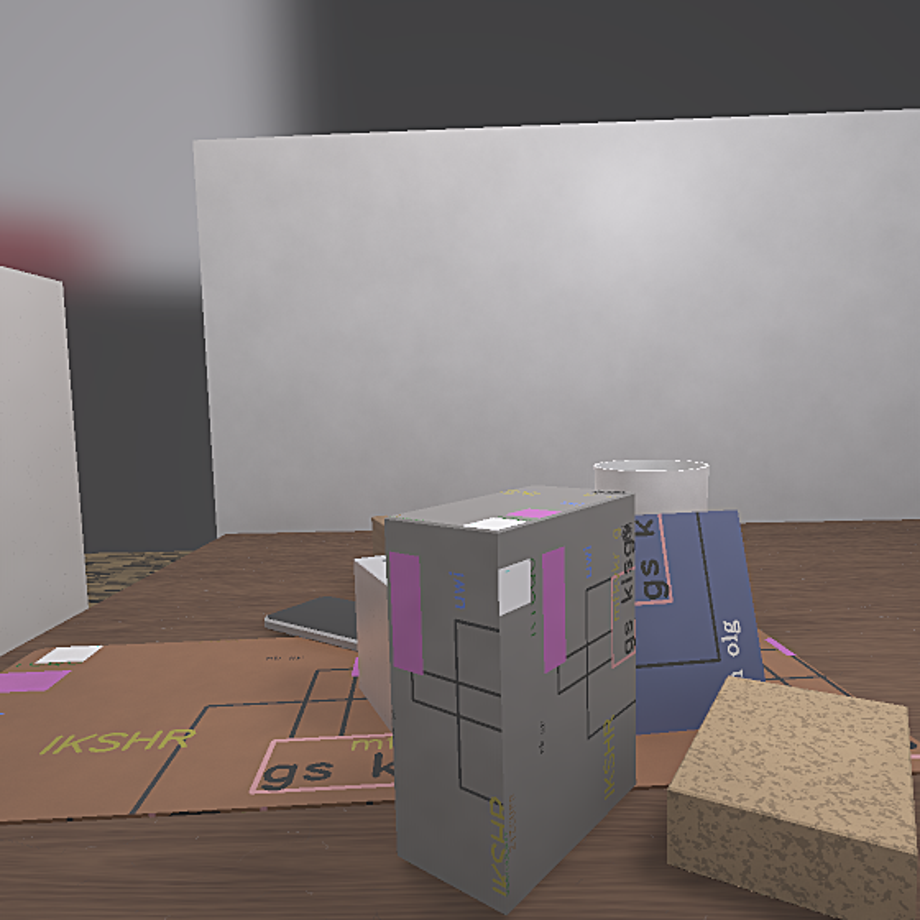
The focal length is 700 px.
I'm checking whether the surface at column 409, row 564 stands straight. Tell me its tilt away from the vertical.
0°.
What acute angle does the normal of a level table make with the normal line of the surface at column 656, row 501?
88°.
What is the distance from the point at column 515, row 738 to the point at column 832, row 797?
113 mm.
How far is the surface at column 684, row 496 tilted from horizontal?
88°.
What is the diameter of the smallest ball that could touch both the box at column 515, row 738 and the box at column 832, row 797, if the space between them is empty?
25 mm.
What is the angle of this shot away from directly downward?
85°.
